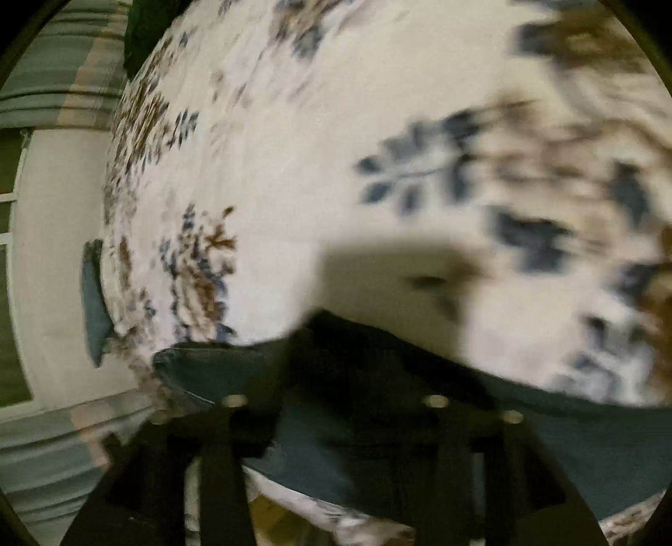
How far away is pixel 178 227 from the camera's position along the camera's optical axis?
1.125ft

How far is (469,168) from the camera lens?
0.464 ft

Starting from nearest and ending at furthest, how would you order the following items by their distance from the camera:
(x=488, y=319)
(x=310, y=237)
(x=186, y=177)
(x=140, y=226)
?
(x=488, y=319) < (x=310, y=237) < (x=186, y=177) < (x=140, y=226)

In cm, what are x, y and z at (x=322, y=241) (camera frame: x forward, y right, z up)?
(21.1, -1.0, 3.5)

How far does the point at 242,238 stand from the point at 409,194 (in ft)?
0.59

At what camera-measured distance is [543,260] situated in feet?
0.41

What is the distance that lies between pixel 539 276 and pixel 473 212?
61mm

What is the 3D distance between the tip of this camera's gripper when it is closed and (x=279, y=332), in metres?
0.14

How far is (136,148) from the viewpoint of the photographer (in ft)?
1.53

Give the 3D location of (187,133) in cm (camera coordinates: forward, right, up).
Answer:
(30.9, -23.1, 23.8)

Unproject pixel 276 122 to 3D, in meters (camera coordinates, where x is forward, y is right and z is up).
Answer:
(0.216, -0.057, 0.160)

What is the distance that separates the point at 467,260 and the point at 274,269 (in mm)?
171

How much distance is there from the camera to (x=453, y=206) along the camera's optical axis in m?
0.15

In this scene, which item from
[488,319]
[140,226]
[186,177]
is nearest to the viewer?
[488,319]

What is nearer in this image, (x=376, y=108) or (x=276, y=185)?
(x=376, y=108)

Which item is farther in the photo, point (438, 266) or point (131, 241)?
point (131, 241)

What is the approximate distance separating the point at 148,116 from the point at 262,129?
51.1cm

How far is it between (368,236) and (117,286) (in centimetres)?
90.1

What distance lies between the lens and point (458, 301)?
16.3 cm

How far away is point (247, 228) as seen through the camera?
257 mm

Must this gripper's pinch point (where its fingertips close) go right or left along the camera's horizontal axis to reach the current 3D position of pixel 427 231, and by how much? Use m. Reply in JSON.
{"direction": "right", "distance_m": 0.062}

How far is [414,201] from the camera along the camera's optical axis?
0.17 meters

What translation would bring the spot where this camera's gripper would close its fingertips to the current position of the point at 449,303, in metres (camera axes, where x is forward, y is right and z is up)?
(0.037, 0.078, 0.023)

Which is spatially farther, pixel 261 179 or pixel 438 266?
pixel 261 179

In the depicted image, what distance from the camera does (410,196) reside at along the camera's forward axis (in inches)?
6.57

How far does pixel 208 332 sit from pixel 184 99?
16.24 inches
